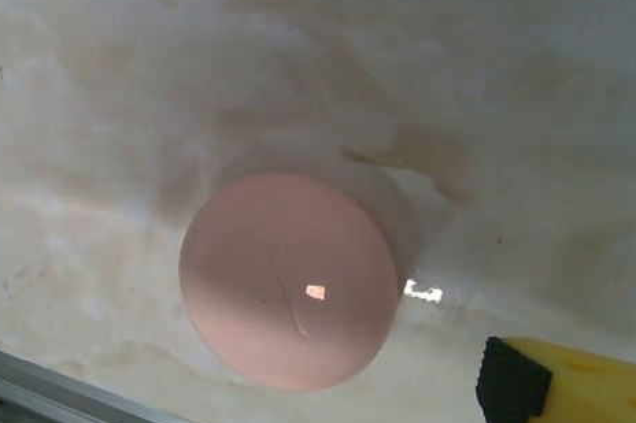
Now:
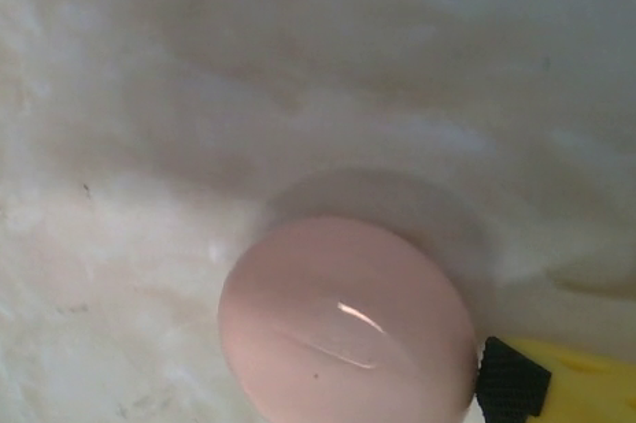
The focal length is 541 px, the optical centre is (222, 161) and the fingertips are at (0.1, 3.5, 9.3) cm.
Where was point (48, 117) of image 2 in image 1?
out of view
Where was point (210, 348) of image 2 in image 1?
[87, 219]
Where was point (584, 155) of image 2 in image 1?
[368, 52]
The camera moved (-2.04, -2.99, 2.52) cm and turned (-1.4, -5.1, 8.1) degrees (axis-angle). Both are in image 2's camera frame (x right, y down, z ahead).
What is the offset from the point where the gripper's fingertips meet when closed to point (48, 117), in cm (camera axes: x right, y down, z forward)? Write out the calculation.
Match in image 1: out of view, so can't triangulate
Estimated depth ≈ 14.0 cm
Right of the camera = (x - centre x) · depth / focal length = (48 - 222) · 14.0 / 541 = -4.5 cm
Down from the camera = (y - centre y) · depth / focal length = (117 - 161) · 14.0 / 541 = -1.1 cm
From the fingertips = (right, down, depth) - fingertips = (-4.5, -1.1, 14.0) - (0.1, 3.5, 9.3) = (-4.6, -4.6, 4.7) cm
If I closed now, would that point be between the fingertips? no
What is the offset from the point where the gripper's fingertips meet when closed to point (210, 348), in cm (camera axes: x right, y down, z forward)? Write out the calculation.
Match in image 1: (87, 219)
Lens distortion: small
With the camera's turn undone = (87, 219) rotated by (1.4, 5.1, -8.1) degrees = (146, 220)
Shift in y = 220 - 348 = -128 px
Pixels from centre = 220 - 161 = 59 px
Depth = (focal length · move down - pixels from centre · move ahead) / shift = (541 · (-2.99) - 59 · 2.52) / (-128) = (-1617.59 - 148.68) / (-128) = -1766.27 / (-128) = 13.8 cm
Right of the camera = (x - centre x) · depth / focal length = (210 - 222) · 13.8 / 541 = -0.3 cm
Down from the camera = (y - centre y) · depth / focal length = (348 - 161) · 13.8 / 541 = 4.8 cm
From the fingertips = (right, down, depth) - fingertips = (-0.3, 4.8, 13.8) - (0.1, 3.5, 9.3) = (-0.4, 1.3, 4.5) cm
If I closed now, would that point be between the fingertips? no
